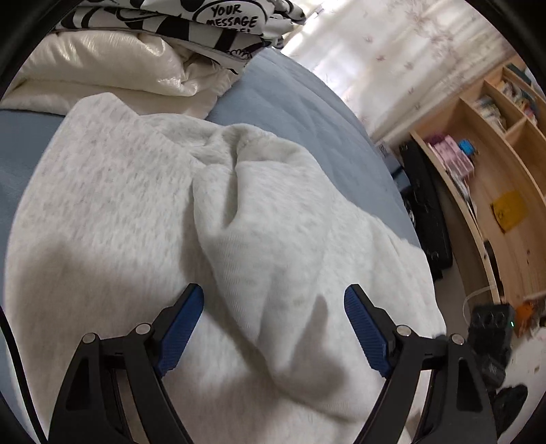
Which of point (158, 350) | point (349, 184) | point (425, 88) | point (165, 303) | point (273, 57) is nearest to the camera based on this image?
point (158, 350)

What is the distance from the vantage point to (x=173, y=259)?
12.0 cm

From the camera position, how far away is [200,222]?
12.4cm

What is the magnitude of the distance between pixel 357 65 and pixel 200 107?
1167 mm

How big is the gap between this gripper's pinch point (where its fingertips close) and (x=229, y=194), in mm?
66

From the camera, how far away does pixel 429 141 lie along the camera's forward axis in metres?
0.957

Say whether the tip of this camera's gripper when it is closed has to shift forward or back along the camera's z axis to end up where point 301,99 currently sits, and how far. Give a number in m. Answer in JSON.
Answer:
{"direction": "forward", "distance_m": 0.316}

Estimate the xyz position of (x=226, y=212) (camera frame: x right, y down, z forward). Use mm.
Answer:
(-28, -12, 128)

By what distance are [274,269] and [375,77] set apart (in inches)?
50.68

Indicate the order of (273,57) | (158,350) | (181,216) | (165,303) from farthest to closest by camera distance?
(273,57), (181,216), (165,303), (158,350)

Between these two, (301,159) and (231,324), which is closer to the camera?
(231,324)

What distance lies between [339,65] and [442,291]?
1.412 metres

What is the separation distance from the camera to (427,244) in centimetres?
85.2

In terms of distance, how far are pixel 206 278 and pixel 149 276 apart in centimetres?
3.5

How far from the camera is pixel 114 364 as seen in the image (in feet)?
0.172

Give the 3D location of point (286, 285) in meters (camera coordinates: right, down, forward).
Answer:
(0.008, 0.029, 0.115)

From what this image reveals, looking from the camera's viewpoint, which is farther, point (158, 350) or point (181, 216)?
point (181, 216)

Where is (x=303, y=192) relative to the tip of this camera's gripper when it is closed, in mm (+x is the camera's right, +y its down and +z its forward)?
(21, -61, 7)

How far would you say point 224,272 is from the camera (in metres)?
0.113

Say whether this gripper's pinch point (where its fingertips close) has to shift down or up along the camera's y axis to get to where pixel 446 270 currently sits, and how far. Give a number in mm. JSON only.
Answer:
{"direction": "down", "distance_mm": 192}

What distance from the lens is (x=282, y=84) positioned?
411 millimetres

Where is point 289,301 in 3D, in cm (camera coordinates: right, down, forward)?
(1.0, 3.9, 11.3)

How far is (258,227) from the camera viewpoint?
117 millimetres

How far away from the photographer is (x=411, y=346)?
0.197 feet

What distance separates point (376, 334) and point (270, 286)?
6.2 cm

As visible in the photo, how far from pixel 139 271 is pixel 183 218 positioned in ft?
0.152

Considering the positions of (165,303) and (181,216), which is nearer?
(165,303)
